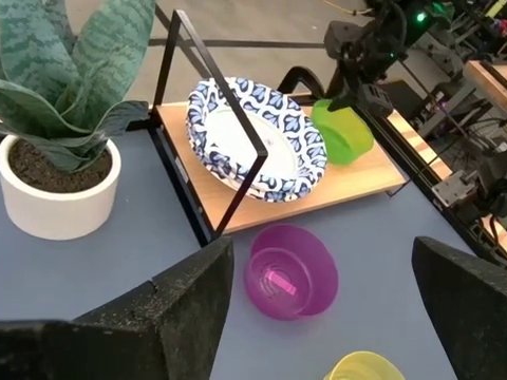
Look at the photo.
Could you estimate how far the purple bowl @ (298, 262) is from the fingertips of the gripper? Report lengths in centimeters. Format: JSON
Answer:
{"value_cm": 35.5}
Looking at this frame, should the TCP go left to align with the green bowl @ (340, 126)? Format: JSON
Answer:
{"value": false}
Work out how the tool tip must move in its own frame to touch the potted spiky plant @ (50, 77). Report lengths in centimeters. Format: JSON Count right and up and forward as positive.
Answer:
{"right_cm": -19.3, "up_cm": 5.0, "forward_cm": 17.1}
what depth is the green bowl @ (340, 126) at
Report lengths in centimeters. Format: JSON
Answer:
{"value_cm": 53.5}
